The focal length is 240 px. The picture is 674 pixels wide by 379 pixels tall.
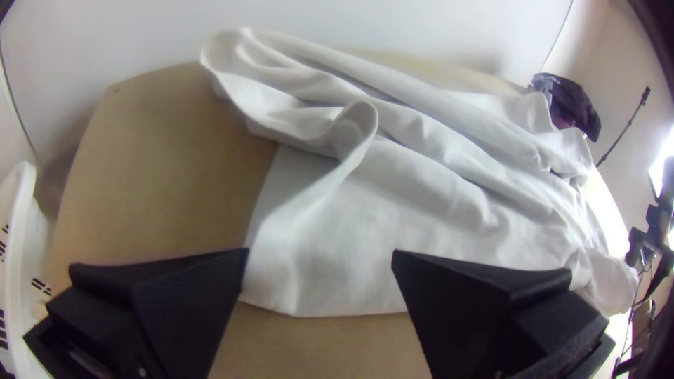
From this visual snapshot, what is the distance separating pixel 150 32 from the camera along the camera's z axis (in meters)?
0.252

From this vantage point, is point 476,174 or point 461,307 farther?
point 476,174

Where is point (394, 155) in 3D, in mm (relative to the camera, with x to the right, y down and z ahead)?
(54, -28, 168)

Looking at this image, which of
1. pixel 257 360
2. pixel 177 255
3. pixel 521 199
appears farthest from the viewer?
pixel 521 199

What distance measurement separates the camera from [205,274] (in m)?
0.070

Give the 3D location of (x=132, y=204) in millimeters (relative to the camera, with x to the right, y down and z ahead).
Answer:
(-136, 7, 137)

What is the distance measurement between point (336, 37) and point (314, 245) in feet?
1.414

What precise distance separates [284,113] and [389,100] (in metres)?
0.100

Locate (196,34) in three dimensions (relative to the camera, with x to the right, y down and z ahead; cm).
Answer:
(-20.3, -26.5, 29.7)

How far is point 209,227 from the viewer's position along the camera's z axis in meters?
0.140

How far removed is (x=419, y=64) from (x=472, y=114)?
0.671 ft

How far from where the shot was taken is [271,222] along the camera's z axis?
0.135 m

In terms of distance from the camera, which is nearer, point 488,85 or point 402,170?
point 402,170

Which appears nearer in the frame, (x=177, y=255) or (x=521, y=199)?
(x=177, y=255)

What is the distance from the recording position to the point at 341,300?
12.3 cm

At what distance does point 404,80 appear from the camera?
205 mm

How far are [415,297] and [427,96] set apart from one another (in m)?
0.193

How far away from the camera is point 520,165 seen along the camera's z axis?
21.7cm

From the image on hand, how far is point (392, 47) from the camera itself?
461 mm

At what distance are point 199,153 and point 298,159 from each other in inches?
3.12

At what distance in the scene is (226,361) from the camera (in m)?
0.097

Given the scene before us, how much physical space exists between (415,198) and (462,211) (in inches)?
1.54

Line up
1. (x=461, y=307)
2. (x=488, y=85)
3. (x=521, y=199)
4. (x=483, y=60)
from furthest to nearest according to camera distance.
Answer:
1. (x=483, y=60)
2. (x=488, y=85)
3. (x=521, y=199)
4. (x=461, y=307)
